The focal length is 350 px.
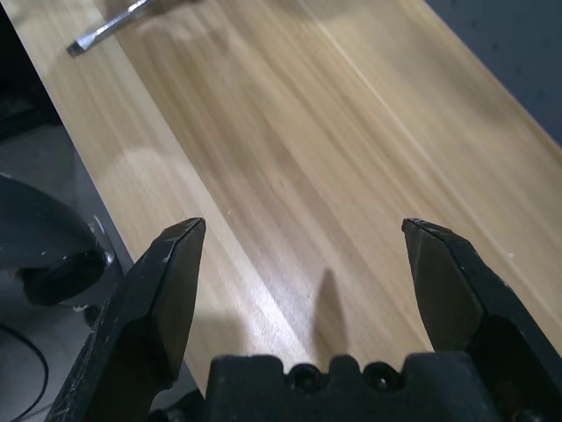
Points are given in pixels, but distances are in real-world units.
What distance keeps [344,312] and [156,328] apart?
12.6 centimetres

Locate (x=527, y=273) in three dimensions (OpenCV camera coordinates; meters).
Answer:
(0.147, 0.038, 0.205)

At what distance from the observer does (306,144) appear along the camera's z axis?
219 mm

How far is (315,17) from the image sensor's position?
264 mm

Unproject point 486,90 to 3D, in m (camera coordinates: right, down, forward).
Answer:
(0.152, -0.087, 0.255)

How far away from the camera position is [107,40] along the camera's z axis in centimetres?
23.2

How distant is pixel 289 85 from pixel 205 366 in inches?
7.01

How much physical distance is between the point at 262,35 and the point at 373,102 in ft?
0.31

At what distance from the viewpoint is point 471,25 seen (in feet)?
0.85

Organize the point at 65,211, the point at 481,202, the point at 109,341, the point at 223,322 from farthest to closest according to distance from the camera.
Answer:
the point at 65,211 > the point at 481,202 > the point at 223,322 > the point at 109,341

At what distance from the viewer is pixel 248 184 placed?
0.669 feet

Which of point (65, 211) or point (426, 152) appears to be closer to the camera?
point (426, 152)

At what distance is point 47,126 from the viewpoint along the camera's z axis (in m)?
0.82

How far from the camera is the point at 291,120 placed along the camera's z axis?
0.738ft

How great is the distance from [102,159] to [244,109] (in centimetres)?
9.0

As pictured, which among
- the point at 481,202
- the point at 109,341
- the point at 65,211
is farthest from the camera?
the point at 65,211

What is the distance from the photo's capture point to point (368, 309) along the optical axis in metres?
0.19

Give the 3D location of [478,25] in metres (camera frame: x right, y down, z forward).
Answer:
(0.147, -0.135, 0.256)

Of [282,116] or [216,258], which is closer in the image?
[216,258]

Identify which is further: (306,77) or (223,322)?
(306,77)

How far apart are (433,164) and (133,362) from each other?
20.9cm

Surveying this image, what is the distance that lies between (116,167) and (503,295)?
0.19 m

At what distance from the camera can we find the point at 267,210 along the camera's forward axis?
199 millimetres
